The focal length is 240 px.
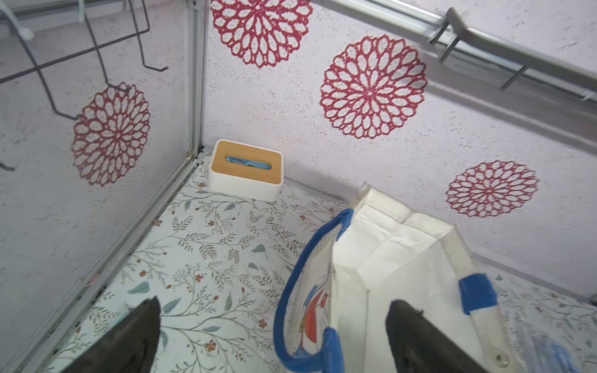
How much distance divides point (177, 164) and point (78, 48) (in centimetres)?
38.0

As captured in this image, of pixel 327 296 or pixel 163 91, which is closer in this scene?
pixel 327 296

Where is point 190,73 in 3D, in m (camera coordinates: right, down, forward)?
(-0.244, -0.237, 0.510)

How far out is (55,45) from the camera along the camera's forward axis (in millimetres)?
231

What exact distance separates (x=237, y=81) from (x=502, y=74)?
48.2 cm

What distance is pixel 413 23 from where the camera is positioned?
1.313ft

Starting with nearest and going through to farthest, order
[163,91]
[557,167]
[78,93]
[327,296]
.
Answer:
[327,296] → [78,93] → [163,91] → [557,167]

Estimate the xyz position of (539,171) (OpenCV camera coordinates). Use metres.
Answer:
(0.514, -0.031, 0.566)

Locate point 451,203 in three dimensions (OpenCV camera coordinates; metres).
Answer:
(0.391, 0.039, 0.664)

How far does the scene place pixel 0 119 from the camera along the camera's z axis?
209 millimetres

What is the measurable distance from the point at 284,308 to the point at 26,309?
1.221ft

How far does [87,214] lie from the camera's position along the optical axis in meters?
0.37

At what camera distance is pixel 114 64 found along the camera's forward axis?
32.2 cm

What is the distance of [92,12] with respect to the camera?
239 millimetres

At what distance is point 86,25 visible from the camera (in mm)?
257

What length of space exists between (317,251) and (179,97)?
0.45m

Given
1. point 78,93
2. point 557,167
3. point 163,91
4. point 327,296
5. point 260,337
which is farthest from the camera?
point 557,167

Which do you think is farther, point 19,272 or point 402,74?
point 402,74

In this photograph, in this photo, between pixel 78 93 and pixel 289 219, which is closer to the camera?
pixel 78 93

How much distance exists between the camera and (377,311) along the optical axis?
1.446 feet

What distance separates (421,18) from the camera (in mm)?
398

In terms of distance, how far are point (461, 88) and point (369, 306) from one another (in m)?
0.42

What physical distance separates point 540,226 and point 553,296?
0.18 metres
